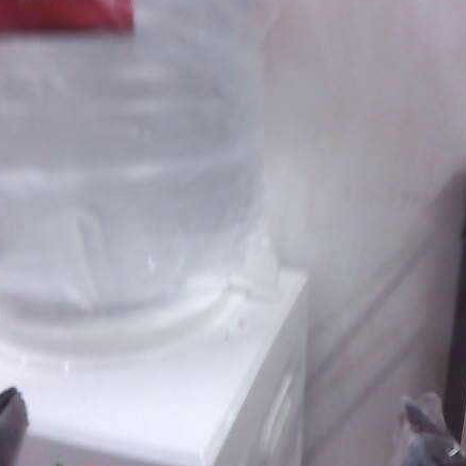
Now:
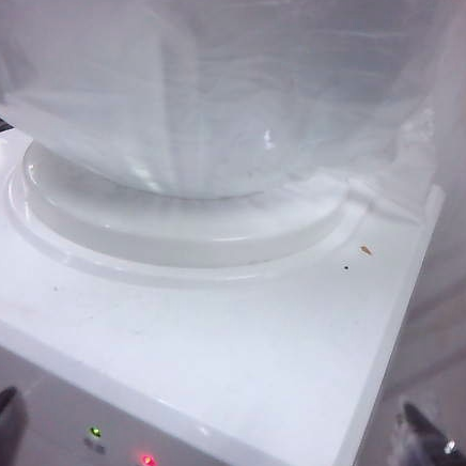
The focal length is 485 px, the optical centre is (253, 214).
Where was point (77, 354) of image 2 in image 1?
[42, 420]
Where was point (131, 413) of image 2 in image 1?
[80, 446]
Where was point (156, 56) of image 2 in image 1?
[75, 226]
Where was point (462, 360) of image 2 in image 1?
[360, 407]
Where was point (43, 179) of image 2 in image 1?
[5, 313]
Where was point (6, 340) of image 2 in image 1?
out of view
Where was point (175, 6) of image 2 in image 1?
[83, 201]
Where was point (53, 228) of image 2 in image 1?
[16, 346]
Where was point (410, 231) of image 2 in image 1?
[275, 305]
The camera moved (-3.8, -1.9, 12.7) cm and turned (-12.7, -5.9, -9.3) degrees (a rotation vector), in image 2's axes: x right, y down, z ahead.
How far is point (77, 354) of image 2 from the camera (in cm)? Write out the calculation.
Same point in image 1: (42, 420)
Lens distortion: small
Corrected for the turn = (42, 420) rotated by (12.7, 5.9, 9.3) degrees = (90, 269)
Disparity in y = 269 - 354 = -85 px
Pixels from centre = 269 - 214 = 55 px
Depth = (focal length * move down - pixels from centre * move ahead) / disparity = (485 * (-1.9) - 55 * 12.7) / (-85) = (-921.5 - 698.5) / (-85) = -1620 / (-85) = 19.1 cm
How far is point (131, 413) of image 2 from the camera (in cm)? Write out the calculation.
Same point in image 1: (80, 446)
Lens distortion: small
Corrected for the turn = (80, 446) rotated by (12.7, 5.9, 9.3) degrees = (121, 297)
Disparity in y = 297 - 413 = -116 px
Pixels from centre = 297 - 214 = 83 px
Depth = (focal length * move down - pixels from centre * move ahead) / disparity = (485 * (-1.9) - 83 * 12.7) / (-116) = (-921.5 - 1054.1) / (-116) = -1975.6 / (-116) = 17.0 cm
